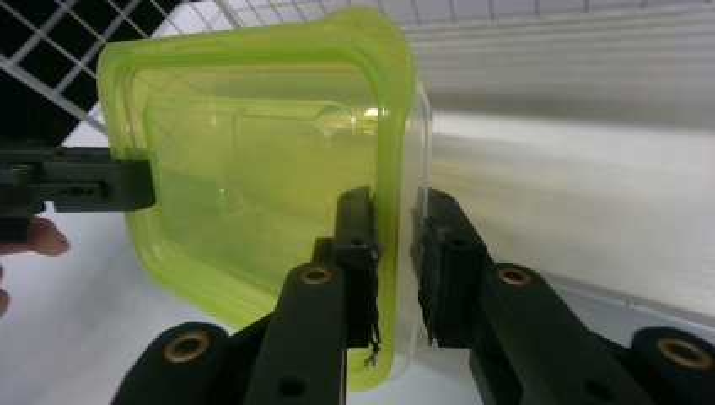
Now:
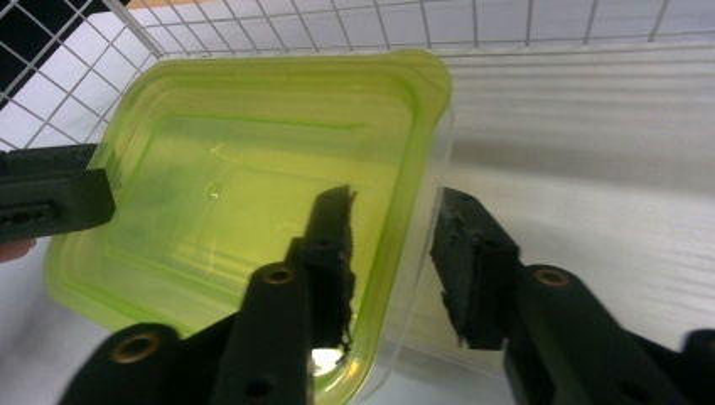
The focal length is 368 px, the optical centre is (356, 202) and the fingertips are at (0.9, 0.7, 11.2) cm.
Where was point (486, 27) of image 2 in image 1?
[500, 3]
